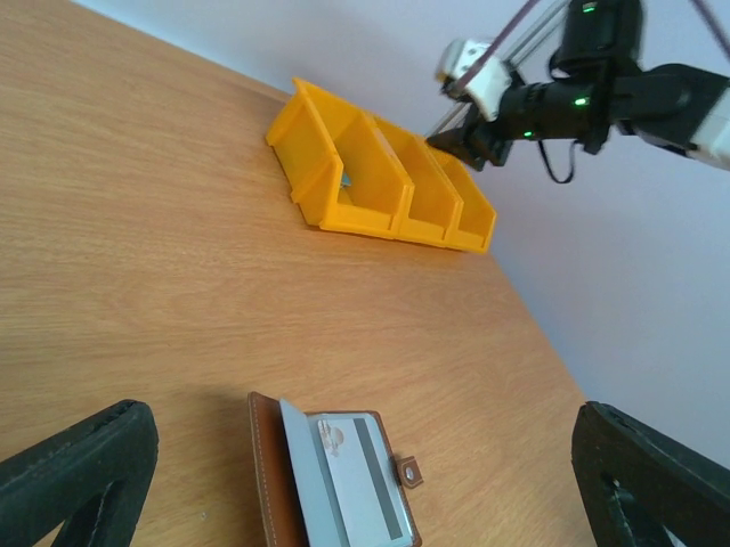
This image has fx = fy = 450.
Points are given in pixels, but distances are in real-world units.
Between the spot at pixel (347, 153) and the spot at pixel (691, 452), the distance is 21.8 in.
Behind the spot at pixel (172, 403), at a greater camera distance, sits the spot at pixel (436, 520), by 3.2 in.
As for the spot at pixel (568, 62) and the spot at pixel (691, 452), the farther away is the spot at pixel (568, 62).
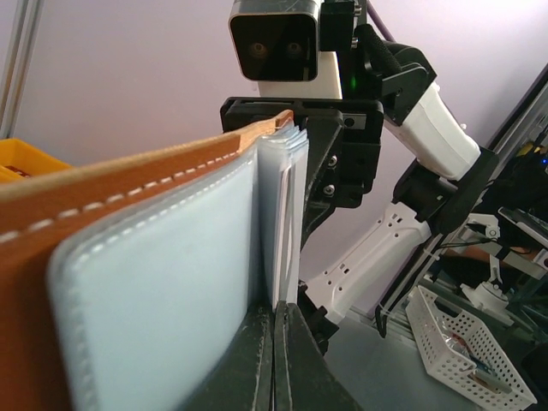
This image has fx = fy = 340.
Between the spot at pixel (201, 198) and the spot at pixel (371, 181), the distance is 6.7 in.
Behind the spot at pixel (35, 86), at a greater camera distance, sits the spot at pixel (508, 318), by 18.3 in.
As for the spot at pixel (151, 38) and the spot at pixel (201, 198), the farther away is the spot at pixel (151, 38).
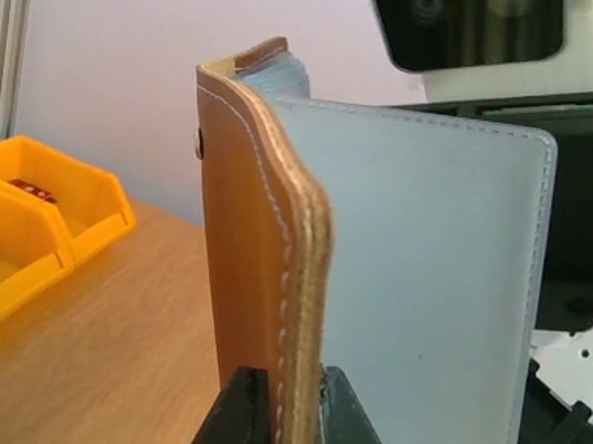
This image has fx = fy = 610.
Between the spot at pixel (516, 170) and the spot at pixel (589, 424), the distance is 15.0 in.
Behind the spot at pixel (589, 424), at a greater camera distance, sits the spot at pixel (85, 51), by 15.0 in.
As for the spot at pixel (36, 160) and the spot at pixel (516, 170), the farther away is the spot at pixel (36, 160).
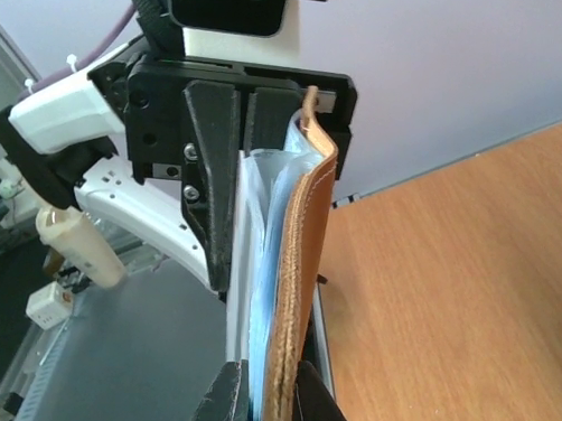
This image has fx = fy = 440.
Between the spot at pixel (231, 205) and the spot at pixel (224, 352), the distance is 19.0 in.
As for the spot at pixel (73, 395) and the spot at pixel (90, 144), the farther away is the spot at pixel (73, 395).
